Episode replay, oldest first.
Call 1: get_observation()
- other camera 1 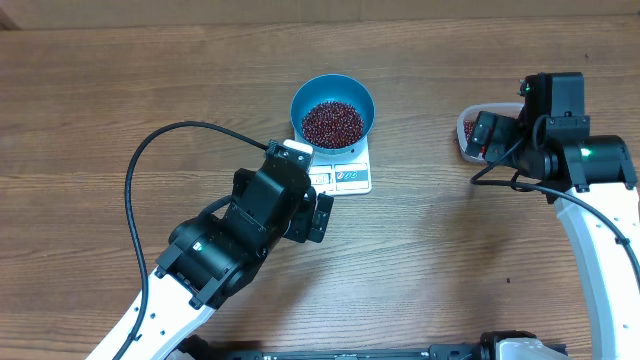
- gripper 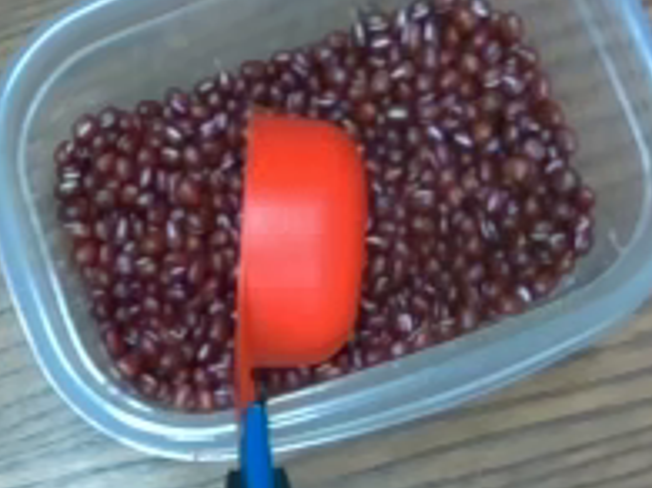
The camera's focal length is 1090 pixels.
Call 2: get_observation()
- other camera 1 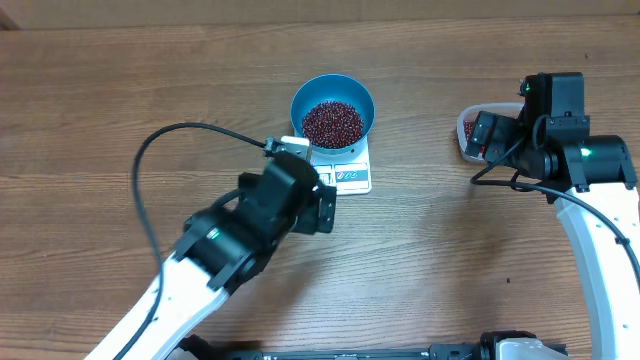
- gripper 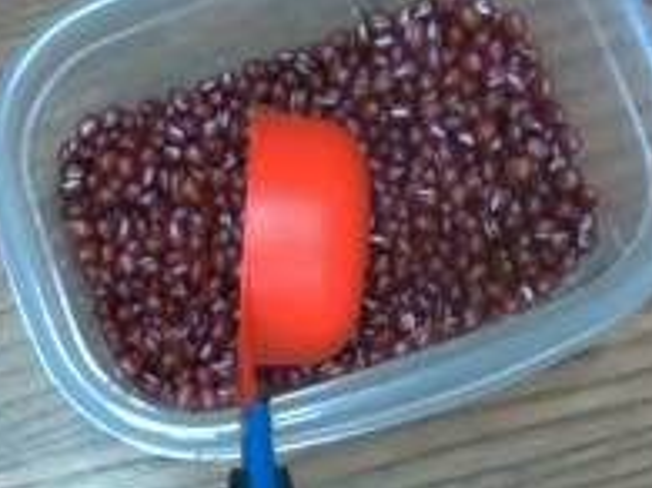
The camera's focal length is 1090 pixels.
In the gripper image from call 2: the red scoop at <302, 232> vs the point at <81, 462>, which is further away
the point at <81, 462>
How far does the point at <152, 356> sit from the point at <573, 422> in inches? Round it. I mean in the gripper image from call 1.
approximately 5 in
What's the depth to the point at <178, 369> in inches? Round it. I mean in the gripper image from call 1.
approximately 11 in
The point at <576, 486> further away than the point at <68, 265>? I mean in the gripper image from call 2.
yes
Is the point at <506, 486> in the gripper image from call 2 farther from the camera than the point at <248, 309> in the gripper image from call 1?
yes
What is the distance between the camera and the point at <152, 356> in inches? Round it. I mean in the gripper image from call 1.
approximately 11 in
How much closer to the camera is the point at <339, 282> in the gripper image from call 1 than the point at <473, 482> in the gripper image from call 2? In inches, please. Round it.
2 in
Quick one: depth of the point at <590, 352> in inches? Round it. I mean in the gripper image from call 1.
approximately 13 in
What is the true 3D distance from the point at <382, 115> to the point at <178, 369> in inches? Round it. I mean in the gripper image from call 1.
approximately 4 in
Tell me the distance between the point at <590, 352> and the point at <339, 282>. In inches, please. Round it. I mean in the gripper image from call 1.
approximately 4 in
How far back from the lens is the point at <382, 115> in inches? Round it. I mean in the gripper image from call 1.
approximately 12 in
